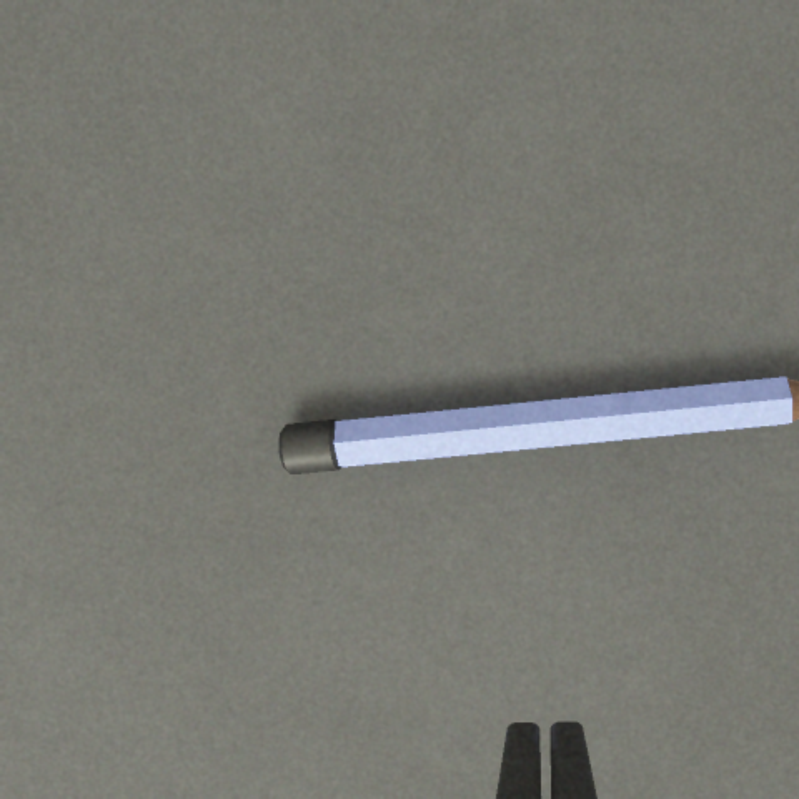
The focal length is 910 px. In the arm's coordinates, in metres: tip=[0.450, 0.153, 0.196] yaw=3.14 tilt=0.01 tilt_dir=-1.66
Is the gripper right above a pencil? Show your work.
Pencil: at (550, 423)
Spot straight below the gripper: (536, 326)
Offset right in the picture ≈ 0.003 m
Offset up in the picture ≈ -0.017 m
Picture right, in the arm's axes = (cos(yaw), sin(yaw)) = (cos(3.14), sin(3.14)) = (-1.000, 0.002)
Picture up, in the arm's axes = (-sin(yaw), cos(yaw)) = (-0.002, -1.000)
Move = offset right × picture right + offset up × picture up = 0.003 × (-1.000, 0.002) + (-0.017) × (-0.002, -1.000) = (-0.003, 0.017) m
Goal = tip + move = (0.450, 0.153) + (-0.003, 0.017) = (0.447, 0.170) m
Length of the move = √((-0.003)² + 0.017²) = 0.017 m
Lined up (within 0.02 m)? 0.017 < 0.02, so yes
